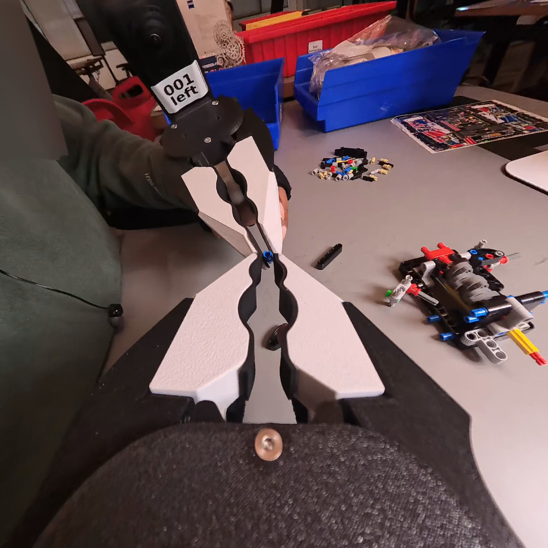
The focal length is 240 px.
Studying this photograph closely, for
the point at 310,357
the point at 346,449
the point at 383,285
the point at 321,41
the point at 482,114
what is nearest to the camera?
the point at 346,449

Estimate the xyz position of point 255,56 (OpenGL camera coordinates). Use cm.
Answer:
(-5.1, 59.7, -66.1)

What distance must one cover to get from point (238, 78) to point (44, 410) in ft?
2.411

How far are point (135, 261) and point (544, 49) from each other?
2.613 m

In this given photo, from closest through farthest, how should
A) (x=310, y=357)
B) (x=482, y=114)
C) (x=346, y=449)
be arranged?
(x=346, y=449)
(x=310, y=357)
(x=482, y=114)

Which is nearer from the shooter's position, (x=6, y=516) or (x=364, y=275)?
(x=6, y=516)

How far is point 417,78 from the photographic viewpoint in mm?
451

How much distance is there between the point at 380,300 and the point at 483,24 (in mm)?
2442

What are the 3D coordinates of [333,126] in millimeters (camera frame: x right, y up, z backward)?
(122, 302, -494)

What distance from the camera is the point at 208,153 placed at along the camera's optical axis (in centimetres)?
19.5

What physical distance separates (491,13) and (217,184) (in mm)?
2247

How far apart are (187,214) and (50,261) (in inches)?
6.86

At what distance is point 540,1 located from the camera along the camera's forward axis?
128.3cm

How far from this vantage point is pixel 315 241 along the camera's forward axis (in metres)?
0.289

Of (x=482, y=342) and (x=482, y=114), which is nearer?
(x=482, y=342)

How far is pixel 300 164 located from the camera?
1.396 feet

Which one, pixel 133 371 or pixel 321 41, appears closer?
pixel 133 371

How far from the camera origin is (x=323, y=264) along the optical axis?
254 mm

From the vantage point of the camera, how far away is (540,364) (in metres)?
0.153

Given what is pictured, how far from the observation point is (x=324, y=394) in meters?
0.066

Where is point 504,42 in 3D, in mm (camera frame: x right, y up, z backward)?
(1504, 1512, -1605)

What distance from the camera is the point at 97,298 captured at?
24.2cm

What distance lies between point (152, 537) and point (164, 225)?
1.210ft
